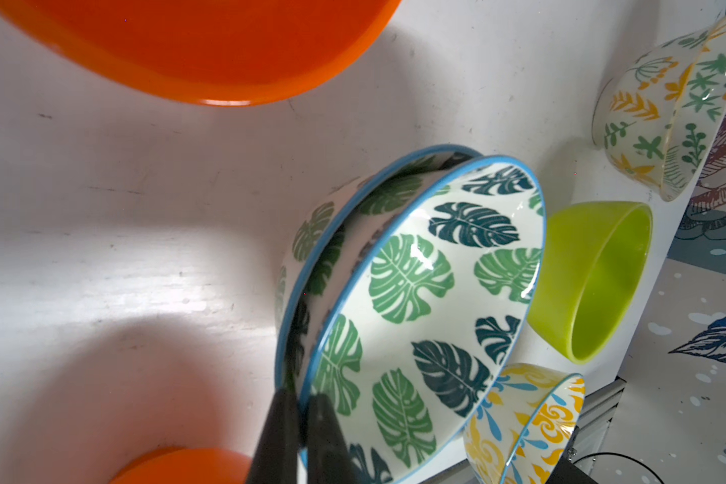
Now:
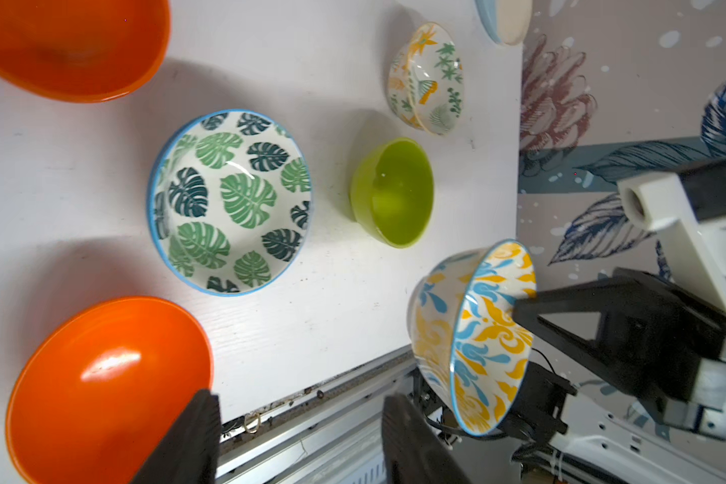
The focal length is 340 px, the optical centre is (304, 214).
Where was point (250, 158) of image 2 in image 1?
[434, 216]
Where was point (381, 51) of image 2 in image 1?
[612, 44]
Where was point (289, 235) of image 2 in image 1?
[468, 364]
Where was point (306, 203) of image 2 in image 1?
[512, 321]
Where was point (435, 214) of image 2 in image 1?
hidden
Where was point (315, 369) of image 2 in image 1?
hidden
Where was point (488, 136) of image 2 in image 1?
hidden
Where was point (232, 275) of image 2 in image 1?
[375, 432]
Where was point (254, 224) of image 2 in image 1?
[402, 318]
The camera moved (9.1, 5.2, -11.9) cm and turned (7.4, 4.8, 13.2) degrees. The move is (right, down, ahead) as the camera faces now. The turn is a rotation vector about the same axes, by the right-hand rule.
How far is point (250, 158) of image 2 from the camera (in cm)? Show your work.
Match in image 1: (434, 216)
Lens distortion: small
With the camera's turn undone = (434, 216) rotated by (-7.4, -4.8, -13.2) degrees = (405, 233)
Parallax in x = 405 - 250 = 155 px
Pixels from centre = 405 - 304 = 101 px
Depth = (focal length * move right - pixels from centre * move ahead) / parallax = (340 * 9.1 - 101 * (-11.9)) / 155 = (3094 - (-1201.9)) / 155 = 4295.9 / 155 = 27.7 cm
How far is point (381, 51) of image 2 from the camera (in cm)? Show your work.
Match in image 1: (612, 44)
Lens distortion: small, but non-square pixels can throw off triangulation
Depth by eye ~ 41.6 cm
